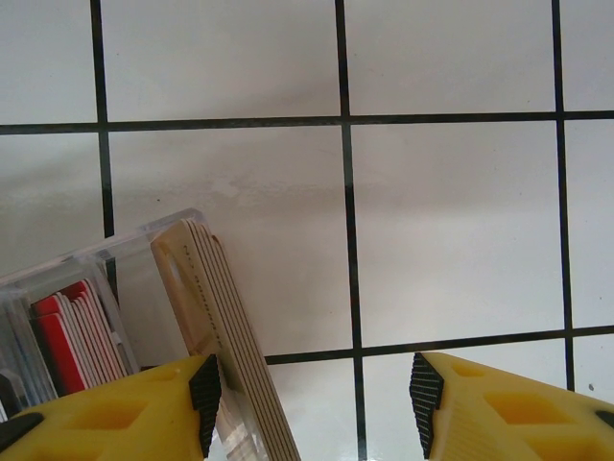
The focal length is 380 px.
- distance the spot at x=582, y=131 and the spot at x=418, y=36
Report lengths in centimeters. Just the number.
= 8.9
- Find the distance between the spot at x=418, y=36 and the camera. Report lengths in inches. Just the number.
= 6.5
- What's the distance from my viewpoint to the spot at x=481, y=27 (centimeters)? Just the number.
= 16.8
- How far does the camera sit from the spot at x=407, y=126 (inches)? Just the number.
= 6.5
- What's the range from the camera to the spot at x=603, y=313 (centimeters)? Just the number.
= 17.7
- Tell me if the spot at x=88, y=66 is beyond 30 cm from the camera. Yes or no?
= No.
